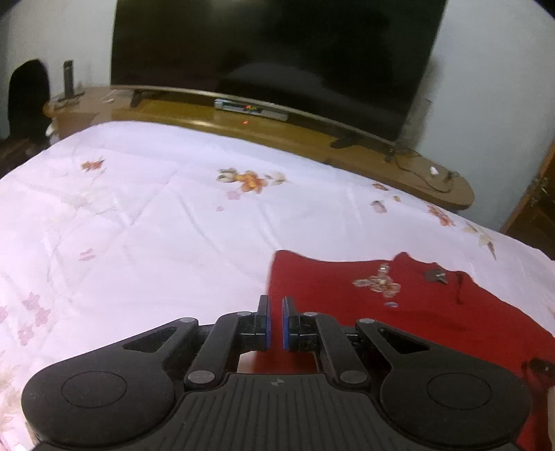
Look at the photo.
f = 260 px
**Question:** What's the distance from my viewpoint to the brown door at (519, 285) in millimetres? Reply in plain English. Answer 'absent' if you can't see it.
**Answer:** absent

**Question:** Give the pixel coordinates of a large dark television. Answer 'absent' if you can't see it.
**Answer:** (271, 52)

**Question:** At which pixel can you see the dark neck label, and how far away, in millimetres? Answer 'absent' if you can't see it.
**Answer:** (435, 275), 310 mm

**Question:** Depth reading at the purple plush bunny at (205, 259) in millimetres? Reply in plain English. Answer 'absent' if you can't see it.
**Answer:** absent

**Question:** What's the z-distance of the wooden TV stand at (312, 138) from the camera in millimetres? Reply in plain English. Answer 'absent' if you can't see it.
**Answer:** Roughly 821 mm from the viewpoint.

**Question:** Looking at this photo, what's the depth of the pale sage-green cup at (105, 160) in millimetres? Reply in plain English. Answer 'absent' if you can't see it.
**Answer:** absent

